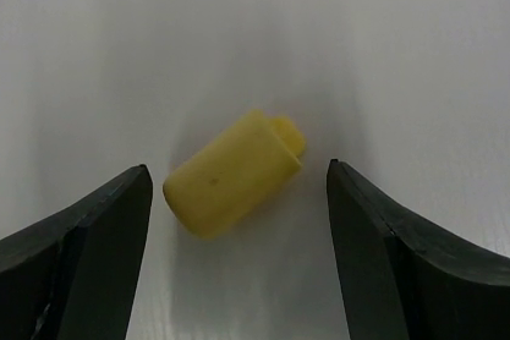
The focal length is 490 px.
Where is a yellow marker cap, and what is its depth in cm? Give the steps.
Position in the image: (246, 164)
Edge pixels: (178, 215), (295, 127)
Apparent span = √((295 − 178)² + (215 − 127)²) = 146 px
Real span ≈ 4.4 cm
Depth = focal length × real span / apparent span = 490 × 4.4 / 146 = 14.8 cm
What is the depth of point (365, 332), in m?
0.102
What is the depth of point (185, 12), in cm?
17.1
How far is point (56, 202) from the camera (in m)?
0.172
